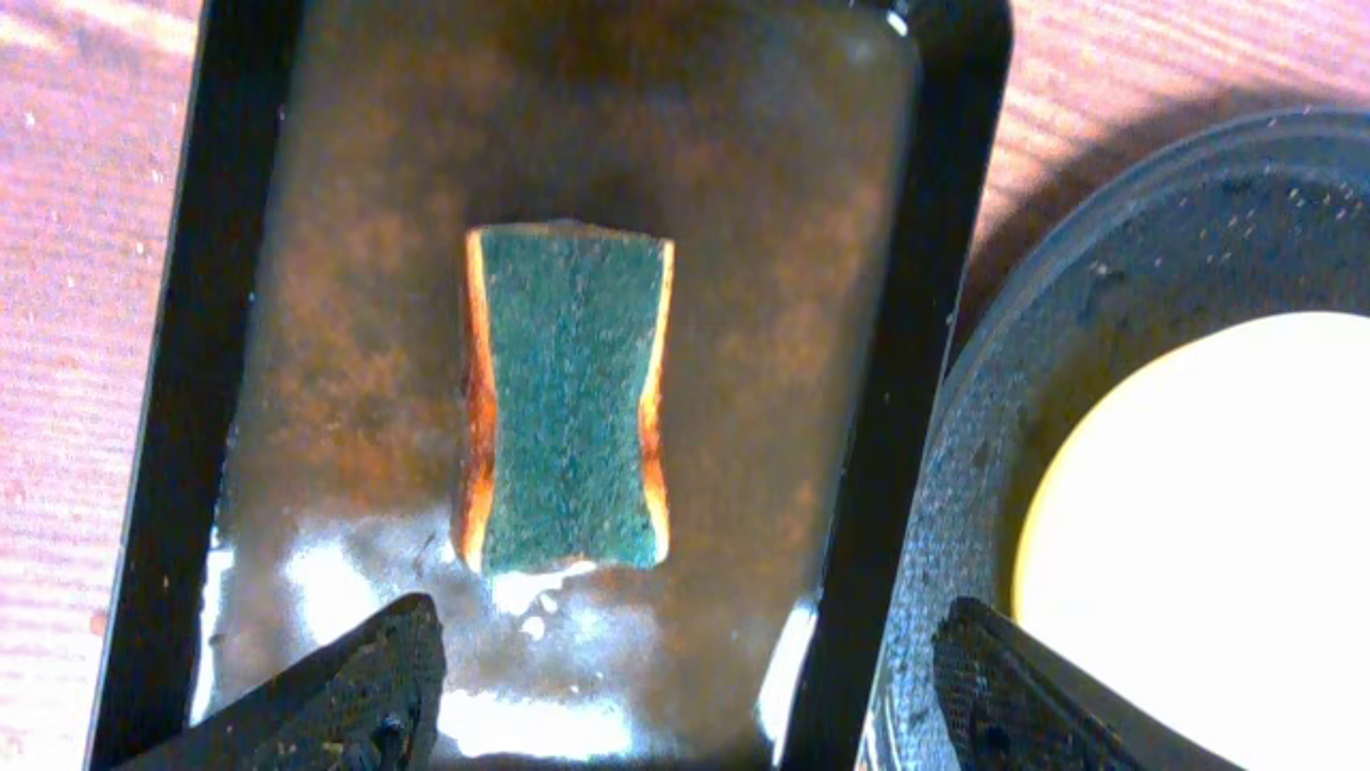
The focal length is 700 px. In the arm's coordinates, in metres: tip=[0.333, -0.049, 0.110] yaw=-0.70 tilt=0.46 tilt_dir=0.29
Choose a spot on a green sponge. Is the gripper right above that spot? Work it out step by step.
Green sponge: pixel (570, 401)
Going straight down, the gripper lands at: (599, 493)
Offset right in the image ~ -0.007 m
Offset up in the image ~ 0.024 m
Image right, in the arm's axes = (cos(yaw), sin(yaw)) = (cos(-0.70), sin(-0.70)) = (0.765, -0.644)
Image up, in the arm's axes = (-sin(yaw), cos(yaw)) = (0.644, 0.765)
Move = offset right * image right + offset up * image up = -0.007 * (0.765, -0.644) + 0.024 * (0.644, 0.765) = (0.010, 0.023) m
Target = tip + move = (0.333, -0.049) + (0.010, 0.023) = (0.343, -0.026) m
Length of the move = sqrt(0.010**2 + 0.023**2) = 0.025 m
Lined up (within 0.02 m)? 0.025 >= 0.02, so no
